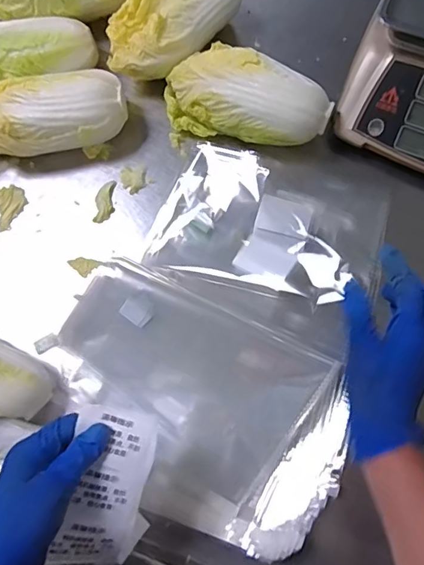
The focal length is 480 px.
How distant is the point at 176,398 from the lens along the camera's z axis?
51.5 centimetres

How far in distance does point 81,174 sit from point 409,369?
1.437ft

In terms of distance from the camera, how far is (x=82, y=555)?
0.410 m

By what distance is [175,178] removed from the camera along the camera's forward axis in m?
0.577

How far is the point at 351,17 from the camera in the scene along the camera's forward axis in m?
0.625

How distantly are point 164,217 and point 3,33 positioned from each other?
0.301 metres

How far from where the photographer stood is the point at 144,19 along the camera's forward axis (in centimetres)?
55.1

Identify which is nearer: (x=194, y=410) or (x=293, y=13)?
(x=194, y=410)

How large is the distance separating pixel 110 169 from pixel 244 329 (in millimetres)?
267

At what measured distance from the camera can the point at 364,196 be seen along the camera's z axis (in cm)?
55.0

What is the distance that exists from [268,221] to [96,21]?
36.9cm

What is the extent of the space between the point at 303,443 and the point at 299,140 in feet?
1.087

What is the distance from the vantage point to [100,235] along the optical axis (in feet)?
1.872

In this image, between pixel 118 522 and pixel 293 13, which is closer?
pixel 118 522

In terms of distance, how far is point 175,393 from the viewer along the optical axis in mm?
515

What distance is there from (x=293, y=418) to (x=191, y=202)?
263 mm

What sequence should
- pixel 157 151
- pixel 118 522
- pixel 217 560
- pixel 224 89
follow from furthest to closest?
pixel 157 151 > pixel 224 89 > pixel 217 560 > pixel 118 522

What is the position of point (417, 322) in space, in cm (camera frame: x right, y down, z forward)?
(16.3, 3.1, 37.6)

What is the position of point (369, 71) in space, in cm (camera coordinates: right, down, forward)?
(18.4, -24.7, 52.8)

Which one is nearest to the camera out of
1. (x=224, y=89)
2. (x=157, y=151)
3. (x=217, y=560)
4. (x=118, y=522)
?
(x=118, y=522)

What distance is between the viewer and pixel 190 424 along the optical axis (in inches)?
20.05

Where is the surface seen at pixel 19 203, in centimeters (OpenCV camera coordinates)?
(-23.5, -9.9, 58.9)

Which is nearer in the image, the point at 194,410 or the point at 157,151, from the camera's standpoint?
the point at 194,410
